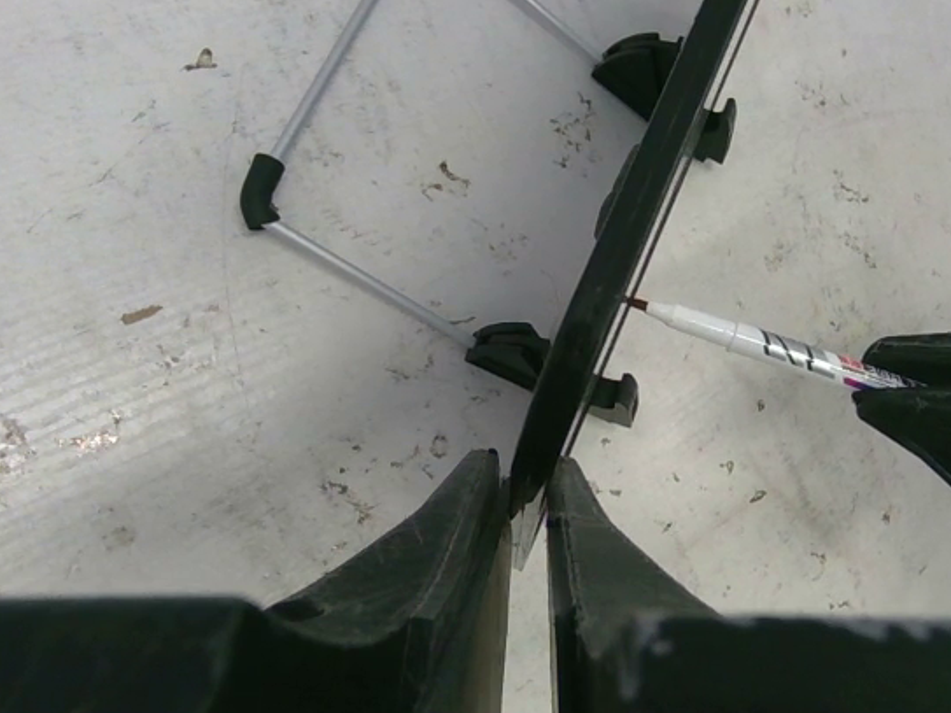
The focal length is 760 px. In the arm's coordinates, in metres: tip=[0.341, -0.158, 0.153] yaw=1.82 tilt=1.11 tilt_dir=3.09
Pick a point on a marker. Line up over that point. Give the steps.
Marker: at (759, 344)
Spot straight below the gripper: (524, 470)
Offset right in the image ≈ 0.105 m
Offset up in the image ≈ 0.043 m
Image right, in the arm's axes = (cos(yaw), sin(yaw)) = (cos(1.82), sin(1.82)) = (-0.247, 0.969)
Image up, in the arm's axes = (-sin(yaw), cos(yaw)) = (-0.969, -0.247)
Move = offset right × image right + offset up × image up = 0.105 × (-0.247, 0.969) + 0.043 × (-0.969, -0.247) = (-0.068, 0.091) m
Goal = tip + move = (0.341, -0.158) + (-0.068, 0.091) = (0.273, -0.067) m
Distance to move = √((-0.068)² + 0.091²) = 0.114 m
Already lined up (within 0.02 m)? 0.114 ≥ 0.02, so no
